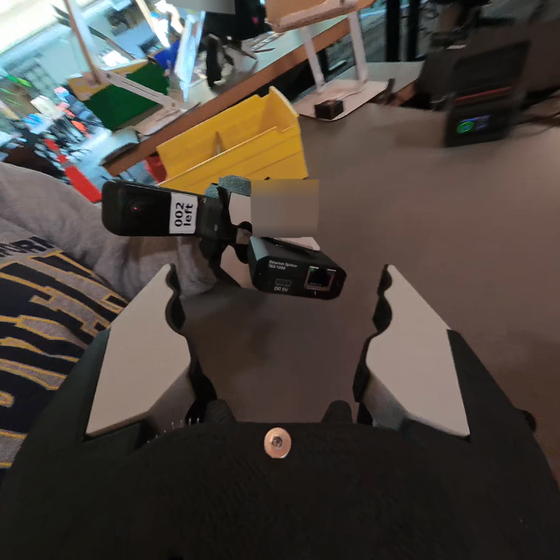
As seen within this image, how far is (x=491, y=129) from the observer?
0.311 m

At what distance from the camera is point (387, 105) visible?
1.587 ft

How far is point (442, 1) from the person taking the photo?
1.609 metres

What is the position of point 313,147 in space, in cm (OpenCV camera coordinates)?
(6.9, -27.5, 48.8)

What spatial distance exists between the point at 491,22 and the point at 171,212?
9.162ft

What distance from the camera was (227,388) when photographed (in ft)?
0.808

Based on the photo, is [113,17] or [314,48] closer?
[314,48]

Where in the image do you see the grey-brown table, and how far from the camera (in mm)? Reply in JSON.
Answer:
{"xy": [424, 230], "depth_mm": 276}

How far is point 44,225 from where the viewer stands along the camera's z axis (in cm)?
28.7

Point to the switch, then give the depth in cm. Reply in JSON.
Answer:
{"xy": [298, 277], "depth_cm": 13.0}

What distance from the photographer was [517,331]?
18.9cm

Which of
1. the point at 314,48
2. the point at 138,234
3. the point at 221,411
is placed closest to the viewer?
the point at 221,411

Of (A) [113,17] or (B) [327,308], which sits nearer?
(B) [327,308]

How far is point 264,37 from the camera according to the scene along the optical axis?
923 mm

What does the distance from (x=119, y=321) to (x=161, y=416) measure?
0.044 m

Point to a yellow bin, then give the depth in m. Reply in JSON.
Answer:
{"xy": [242, 145], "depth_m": 0.357}

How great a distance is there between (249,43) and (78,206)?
1.121 metres

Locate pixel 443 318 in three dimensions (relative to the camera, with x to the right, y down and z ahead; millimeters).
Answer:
(148, 35, 214)

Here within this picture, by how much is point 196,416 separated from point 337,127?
0.575 metres

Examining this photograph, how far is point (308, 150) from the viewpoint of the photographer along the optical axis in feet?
1.601
